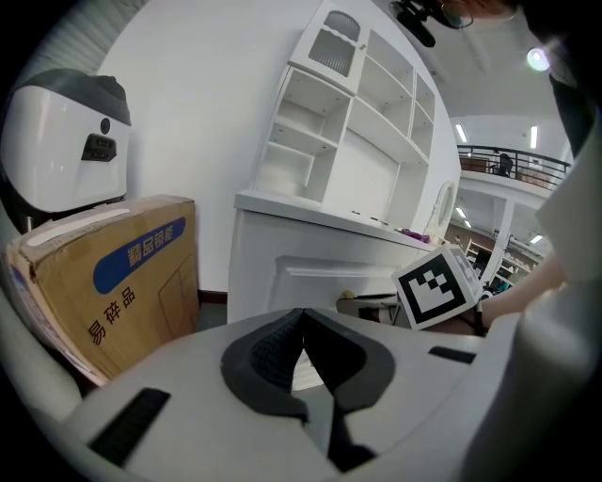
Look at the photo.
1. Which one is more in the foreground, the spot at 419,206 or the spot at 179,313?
spot at 179,313
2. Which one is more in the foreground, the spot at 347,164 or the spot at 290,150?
spot at 290,150
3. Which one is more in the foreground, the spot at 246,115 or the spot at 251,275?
spot at 251,275
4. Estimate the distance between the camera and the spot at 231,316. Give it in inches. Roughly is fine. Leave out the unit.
8
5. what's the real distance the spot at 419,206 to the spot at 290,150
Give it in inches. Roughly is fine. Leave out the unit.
35
